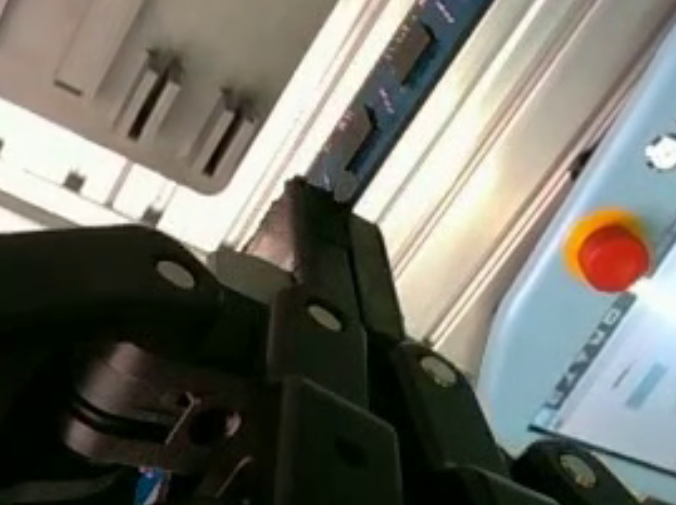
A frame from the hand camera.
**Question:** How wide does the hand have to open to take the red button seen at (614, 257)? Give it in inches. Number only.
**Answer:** 1.1

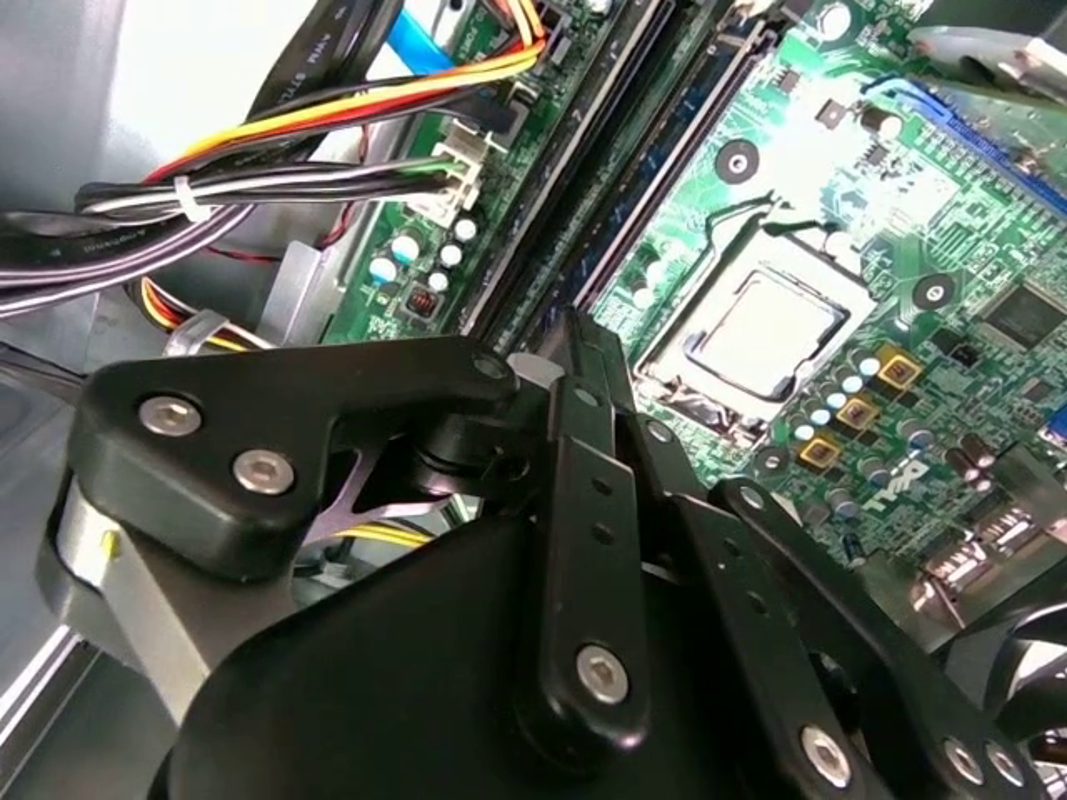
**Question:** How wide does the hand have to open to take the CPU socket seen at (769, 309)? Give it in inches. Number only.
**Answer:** 2.6

